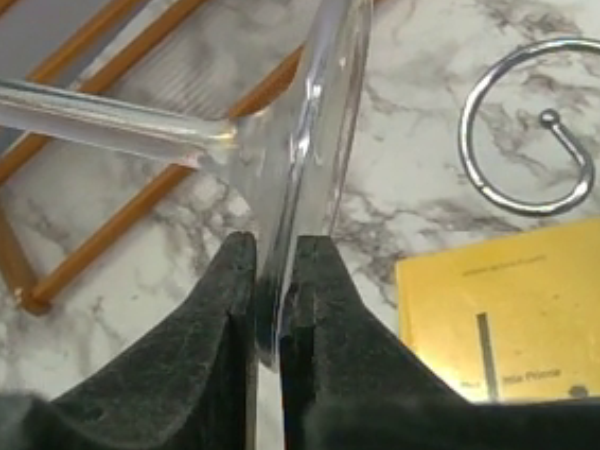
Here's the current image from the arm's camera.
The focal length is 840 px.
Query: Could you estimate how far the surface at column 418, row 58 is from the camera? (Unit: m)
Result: 0.693
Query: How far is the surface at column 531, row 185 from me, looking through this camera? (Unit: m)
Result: 0.595
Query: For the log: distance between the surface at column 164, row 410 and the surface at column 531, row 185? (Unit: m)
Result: 0.550
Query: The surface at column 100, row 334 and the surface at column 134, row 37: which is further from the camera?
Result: surface at column 134, row 37
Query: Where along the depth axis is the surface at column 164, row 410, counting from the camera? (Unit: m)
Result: 0.077
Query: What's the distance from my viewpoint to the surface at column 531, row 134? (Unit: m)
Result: 0.614
